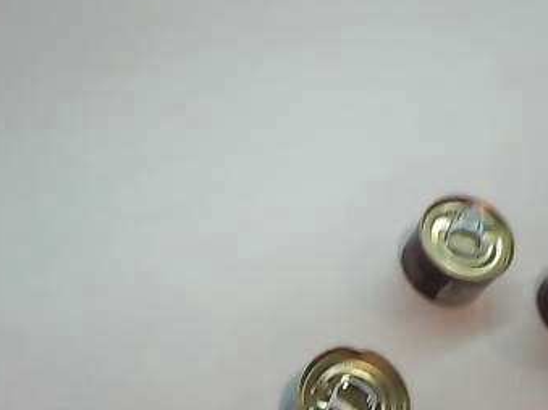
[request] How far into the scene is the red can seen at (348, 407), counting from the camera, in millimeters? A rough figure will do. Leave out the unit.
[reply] 337
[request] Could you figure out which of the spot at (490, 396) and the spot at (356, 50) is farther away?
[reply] spot at (356, 50)
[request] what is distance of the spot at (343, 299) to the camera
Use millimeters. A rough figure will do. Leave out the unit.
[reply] 405
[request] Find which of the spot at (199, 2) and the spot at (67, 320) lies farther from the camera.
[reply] spot at (199, 2)
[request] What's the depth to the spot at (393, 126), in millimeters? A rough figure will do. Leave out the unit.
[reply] 478
